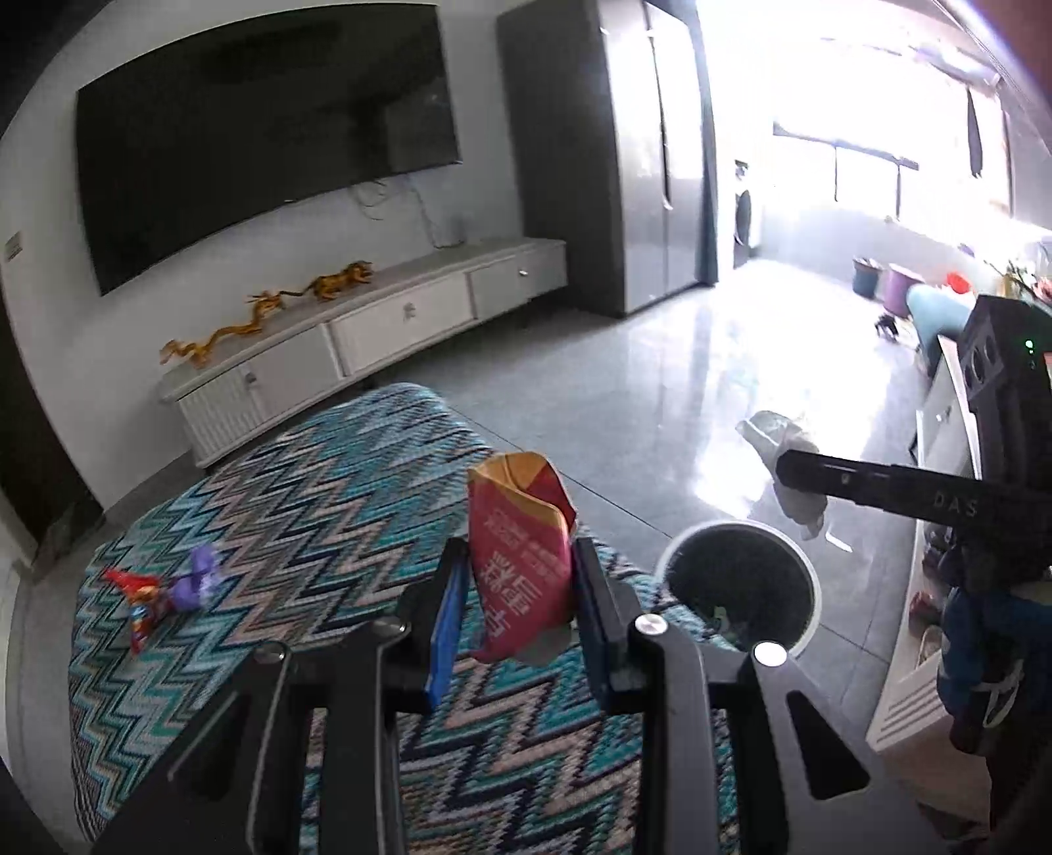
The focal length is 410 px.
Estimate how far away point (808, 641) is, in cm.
35.7
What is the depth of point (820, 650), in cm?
54.1
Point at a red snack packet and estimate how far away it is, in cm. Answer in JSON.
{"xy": [520, 512], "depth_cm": 11.2}
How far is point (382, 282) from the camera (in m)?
1.364
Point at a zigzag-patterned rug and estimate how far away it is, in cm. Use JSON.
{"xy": [319, 523], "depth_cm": 33.6}
